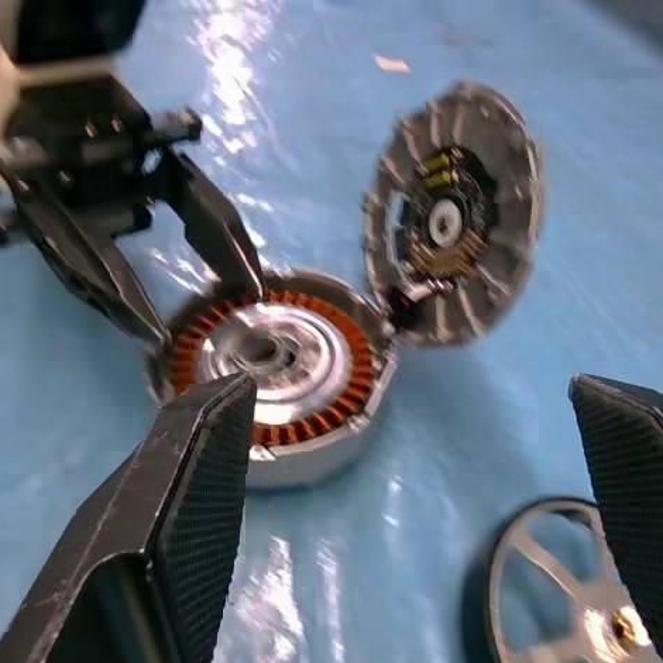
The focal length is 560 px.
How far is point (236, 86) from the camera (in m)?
0.454
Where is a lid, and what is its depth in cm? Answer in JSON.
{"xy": [453, 203], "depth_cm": 19.8}
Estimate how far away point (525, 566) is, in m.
0.197
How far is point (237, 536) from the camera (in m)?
0.091
